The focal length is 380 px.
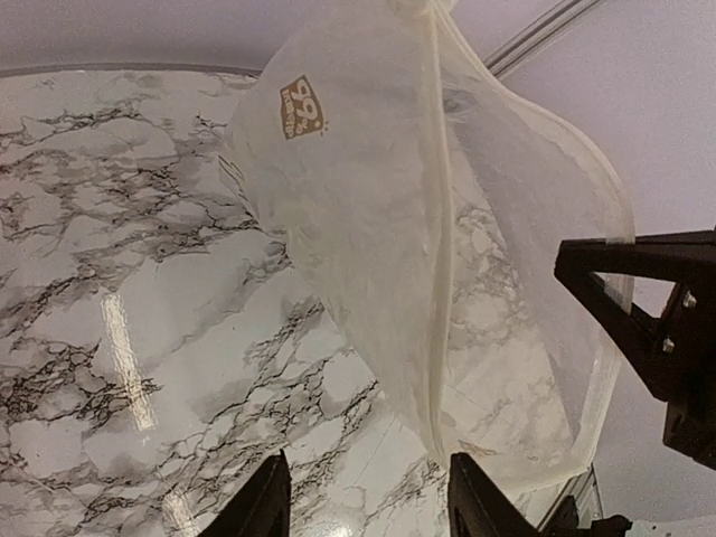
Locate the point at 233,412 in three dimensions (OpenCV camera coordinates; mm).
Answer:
(-103, 107, 272)

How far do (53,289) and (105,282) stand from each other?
4.4 cm

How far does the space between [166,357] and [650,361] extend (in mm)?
301

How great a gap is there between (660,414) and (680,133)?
45.0 centimetres

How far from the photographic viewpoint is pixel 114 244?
0.26 m

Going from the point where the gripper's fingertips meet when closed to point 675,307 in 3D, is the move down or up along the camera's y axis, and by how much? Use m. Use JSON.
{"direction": "up", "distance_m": 0.041}

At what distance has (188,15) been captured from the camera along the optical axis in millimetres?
304

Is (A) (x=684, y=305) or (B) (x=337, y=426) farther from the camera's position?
(B) (x=337, y=426)

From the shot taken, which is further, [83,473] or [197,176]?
[197,176]

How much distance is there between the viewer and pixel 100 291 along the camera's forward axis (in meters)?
0.24

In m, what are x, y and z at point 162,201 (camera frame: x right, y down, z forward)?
(-0.176, -0.064, 0.292)

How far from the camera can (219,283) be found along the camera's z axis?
11.93 inches

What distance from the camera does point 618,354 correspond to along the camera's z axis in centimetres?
14.8

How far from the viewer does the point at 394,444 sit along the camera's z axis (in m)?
0.35

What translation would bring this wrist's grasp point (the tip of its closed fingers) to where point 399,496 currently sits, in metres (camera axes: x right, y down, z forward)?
(0.034, 0.164, 0.237)

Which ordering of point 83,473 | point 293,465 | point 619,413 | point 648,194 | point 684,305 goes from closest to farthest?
1. point 684,305
2. point 83,473
3. point 293,465
4. point 648,194
5. point 619,413

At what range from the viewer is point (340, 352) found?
351mm

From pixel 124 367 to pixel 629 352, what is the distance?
0.31m

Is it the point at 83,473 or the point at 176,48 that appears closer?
the point at 83,473

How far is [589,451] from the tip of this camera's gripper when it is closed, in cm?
14.0

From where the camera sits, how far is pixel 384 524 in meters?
0.31

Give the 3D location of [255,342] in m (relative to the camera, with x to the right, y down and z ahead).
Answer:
(-0.091, 0.056, 0.304)

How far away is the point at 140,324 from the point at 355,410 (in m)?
0.20

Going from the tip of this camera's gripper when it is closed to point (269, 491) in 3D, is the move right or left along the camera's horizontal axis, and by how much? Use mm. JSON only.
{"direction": "left", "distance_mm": 23}

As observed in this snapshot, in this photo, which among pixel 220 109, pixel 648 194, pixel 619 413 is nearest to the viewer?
pixel 220 109

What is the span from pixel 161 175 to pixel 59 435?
0.762 feet

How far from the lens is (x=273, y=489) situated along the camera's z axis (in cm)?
7.7
